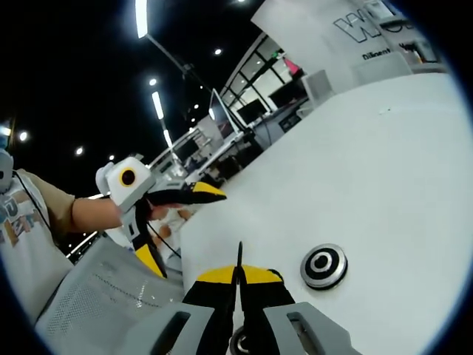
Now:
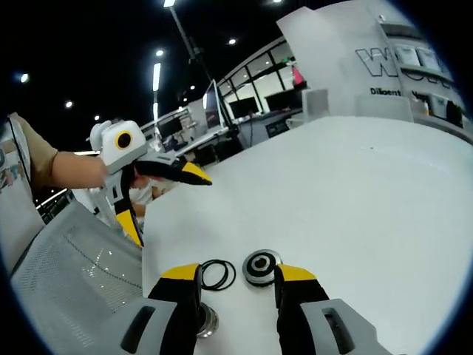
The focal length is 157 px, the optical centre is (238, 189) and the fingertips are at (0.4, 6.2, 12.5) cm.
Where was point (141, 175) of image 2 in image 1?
[157, 206]
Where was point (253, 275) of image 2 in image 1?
[313, 278]
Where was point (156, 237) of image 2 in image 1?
[193, 259]
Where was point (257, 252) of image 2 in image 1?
[315, 249]
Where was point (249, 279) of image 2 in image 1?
[309, 284]
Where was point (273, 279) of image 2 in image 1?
[338, 278]
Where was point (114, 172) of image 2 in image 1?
[127, 210]
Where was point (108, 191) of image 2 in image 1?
[125, 229]
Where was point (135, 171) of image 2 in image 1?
[149, 203]
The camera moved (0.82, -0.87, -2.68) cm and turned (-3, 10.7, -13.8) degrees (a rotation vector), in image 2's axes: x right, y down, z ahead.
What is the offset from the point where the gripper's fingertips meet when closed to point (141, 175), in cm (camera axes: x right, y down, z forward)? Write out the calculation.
In image 1: (157, 206)
Lens distortion: too large to triangulate
Depth ≈ 24.6 cm
Right of the camera ≈ -17.5 cm
Down from the camera ≈ -2.5 cm
Offset = (right, down, depth) − fingertips = (-17.5, -2.5, 24.6) − (0.4, 6.2, 12.5) = (-17.9, -8.7, 12.1) cm
Would the fingertips close on that exact spot? no
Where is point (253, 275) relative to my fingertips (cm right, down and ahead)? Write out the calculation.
In image 1: (313, 278)
Lens distortion: too large to triangulate
Depth ≈ 13.9 cm
Right of the camera ≈ 1.5 cm
Down from the camera ≈ 8.6 cm
Offset = (right, down, depth) − fingertips = (1.5, 8.6, 13.9) − (0.4, 6.2, 12.5) = (1.1, 2.4, 1.4) cm
Would the fingertips close on that exact spot? no
